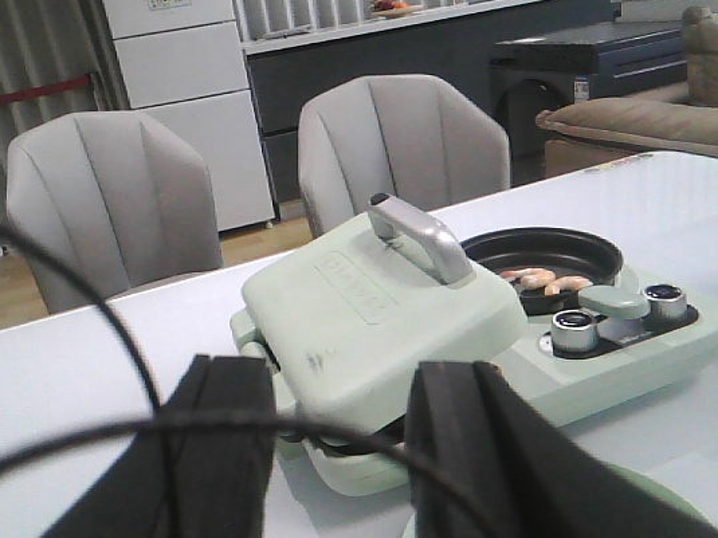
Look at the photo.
> Need depth of the surface at (214, 222) from the camera. (in feet)
5.6 feet
> Straight-line distance, the surface at (214, 222) to the surface at (612, 125) (feet)?
3.5 feet
> Between the surface at (175, 161) and the surface at (216, 110), how far is it (feet)?
5.3 feet
> The surface at (152, 518) nearer to the lens than the surface at (612, 125)?
yes
> what depth is the surface at (175, 161) at
(in feet)
5.5 feet
> Given the surface at (145, 95) and the surface at (580, 136), return the one closer to the camera.
the surface at (580, 136)
> How far off is the surface at (216, 110) from whoever took this picture (feet)?
10.5 feet
